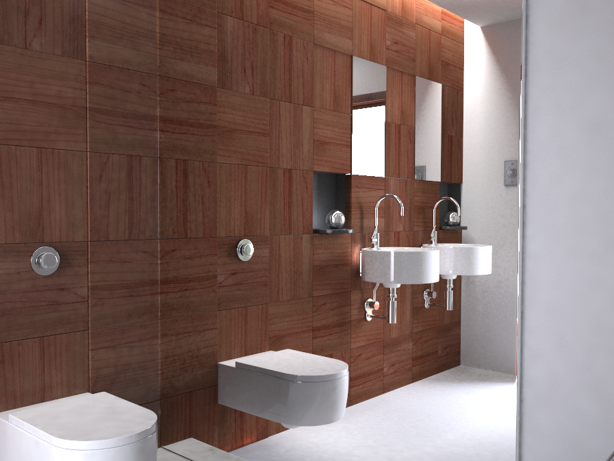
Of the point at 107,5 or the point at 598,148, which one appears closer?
the point at 598,148

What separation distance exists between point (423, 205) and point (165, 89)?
1218 millimetres

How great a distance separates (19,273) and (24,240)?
0.11 metres

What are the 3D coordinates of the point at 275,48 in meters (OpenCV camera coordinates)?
(-0.10, -0.57, 1.93)

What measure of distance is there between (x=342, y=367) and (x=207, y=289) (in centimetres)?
64

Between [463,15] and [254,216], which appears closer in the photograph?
[463,15]

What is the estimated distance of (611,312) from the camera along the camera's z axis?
4.28 feet

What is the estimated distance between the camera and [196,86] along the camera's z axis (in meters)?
2.20

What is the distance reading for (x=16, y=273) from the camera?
1.97 m

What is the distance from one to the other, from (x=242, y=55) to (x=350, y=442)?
127 centimetres

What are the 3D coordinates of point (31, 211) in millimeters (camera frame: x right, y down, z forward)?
(-915, -64, 1999)

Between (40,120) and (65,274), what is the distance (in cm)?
53

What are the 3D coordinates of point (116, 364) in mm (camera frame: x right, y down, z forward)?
(-708, 497, 2234)

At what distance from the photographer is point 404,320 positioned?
1.62m

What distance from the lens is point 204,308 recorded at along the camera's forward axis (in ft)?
7.18

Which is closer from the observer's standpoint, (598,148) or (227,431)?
(598,148)

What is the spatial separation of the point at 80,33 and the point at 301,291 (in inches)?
47.1

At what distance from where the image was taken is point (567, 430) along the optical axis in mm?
1369

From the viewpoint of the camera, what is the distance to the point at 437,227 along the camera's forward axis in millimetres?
1556

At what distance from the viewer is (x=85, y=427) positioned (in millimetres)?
1734

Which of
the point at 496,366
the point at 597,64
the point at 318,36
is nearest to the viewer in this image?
the point at 597,64

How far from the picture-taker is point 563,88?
1.37 m

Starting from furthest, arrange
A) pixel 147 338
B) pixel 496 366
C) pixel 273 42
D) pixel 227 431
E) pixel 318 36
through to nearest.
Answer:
pixel 147 338, pixel 227 431, pixel 273 42, pixel 318 36, pixel 496 366
